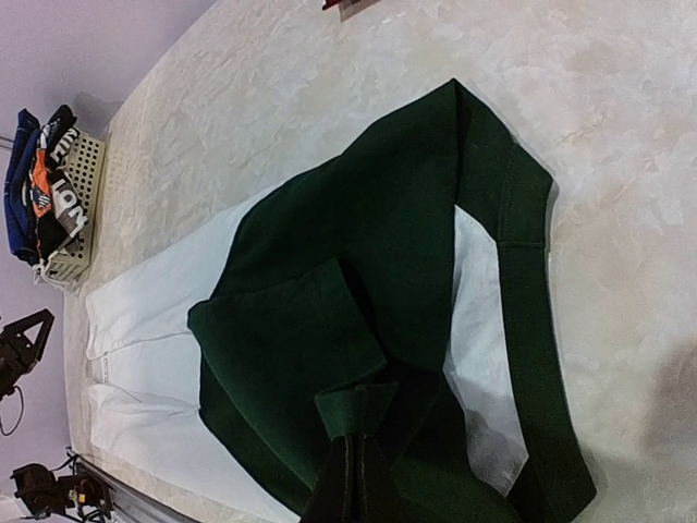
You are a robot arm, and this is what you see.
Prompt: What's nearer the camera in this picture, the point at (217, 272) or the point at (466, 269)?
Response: The point at (466, 269)

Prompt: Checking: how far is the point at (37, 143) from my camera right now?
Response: Roughly 474 millimeters

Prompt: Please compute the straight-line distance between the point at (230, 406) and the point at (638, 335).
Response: Roughly 273 millimeters

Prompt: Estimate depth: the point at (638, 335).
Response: Roughly 139 millimeters

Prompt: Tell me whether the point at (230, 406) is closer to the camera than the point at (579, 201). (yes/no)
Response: No

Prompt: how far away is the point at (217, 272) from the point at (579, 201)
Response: Roughly 282 millimeters

